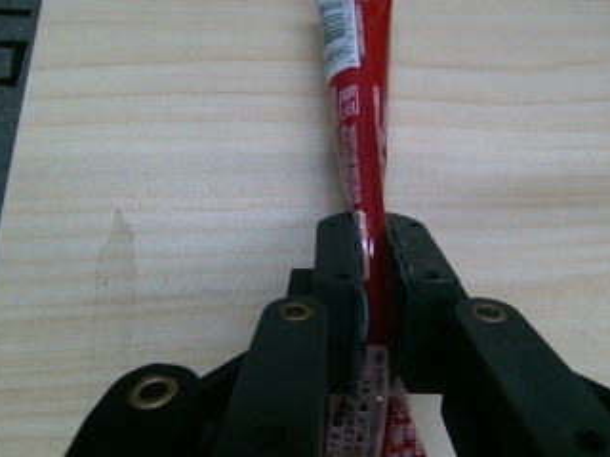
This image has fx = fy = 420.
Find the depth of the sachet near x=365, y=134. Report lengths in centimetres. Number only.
9.5
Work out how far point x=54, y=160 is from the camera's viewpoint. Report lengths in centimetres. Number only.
12.2
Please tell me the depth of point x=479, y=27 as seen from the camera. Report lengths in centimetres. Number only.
14.8
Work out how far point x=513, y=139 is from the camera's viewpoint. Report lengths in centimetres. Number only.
13.1
